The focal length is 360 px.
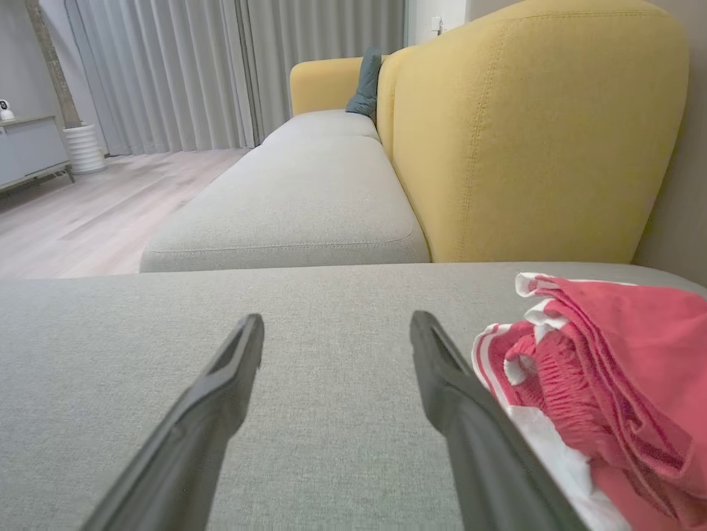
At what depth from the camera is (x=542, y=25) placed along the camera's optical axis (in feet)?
1.574

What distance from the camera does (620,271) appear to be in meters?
0.475

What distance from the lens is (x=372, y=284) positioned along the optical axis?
428mm

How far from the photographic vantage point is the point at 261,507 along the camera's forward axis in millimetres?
200

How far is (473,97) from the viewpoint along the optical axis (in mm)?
531

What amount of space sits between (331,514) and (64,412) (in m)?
0.226

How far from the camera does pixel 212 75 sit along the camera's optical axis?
11.202 ft

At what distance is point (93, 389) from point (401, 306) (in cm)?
28.8

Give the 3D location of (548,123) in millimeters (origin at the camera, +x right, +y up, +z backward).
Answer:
(257, 186, -507)

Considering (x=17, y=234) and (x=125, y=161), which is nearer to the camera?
(x=17, y=234)

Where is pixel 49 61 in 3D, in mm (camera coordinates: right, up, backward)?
(-2400, 1621, -2775)

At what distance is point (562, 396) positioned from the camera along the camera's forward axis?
7.47 inches

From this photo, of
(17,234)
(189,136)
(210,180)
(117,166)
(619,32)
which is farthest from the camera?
(189,136)

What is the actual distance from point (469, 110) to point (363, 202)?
0.286 metres

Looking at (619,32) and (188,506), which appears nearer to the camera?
(188,506)

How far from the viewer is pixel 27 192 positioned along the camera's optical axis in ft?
8.405

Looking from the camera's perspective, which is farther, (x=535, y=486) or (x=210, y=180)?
(x=210, y=180)

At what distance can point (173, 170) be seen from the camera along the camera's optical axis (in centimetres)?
291.7

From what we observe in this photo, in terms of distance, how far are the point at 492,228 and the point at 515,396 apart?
37.5 centimetres

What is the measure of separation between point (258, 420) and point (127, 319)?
22.0cm

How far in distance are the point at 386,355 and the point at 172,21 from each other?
4.030m

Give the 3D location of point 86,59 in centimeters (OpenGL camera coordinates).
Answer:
(-250.9, 194.0, -334.0)

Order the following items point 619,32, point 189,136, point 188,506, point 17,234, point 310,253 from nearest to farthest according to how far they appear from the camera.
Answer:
1. point 188,506
2. point 619,32
3. point 310,253
4. point 17,234
5. point 189,136
